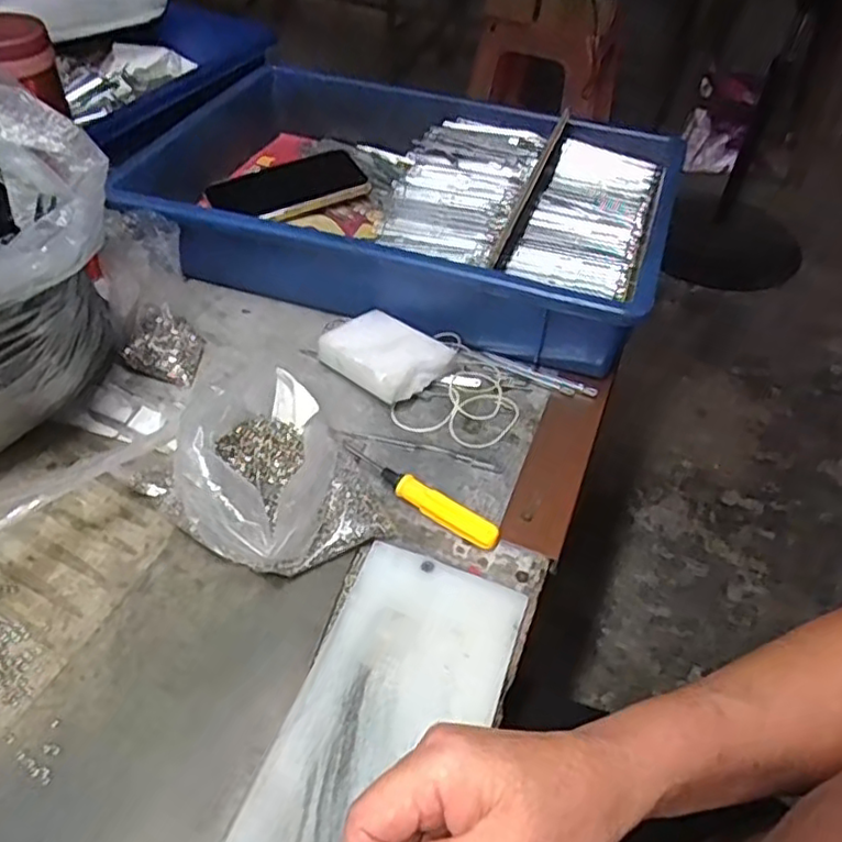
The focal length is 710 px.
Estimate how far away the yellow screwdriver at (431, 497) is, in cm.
44.2
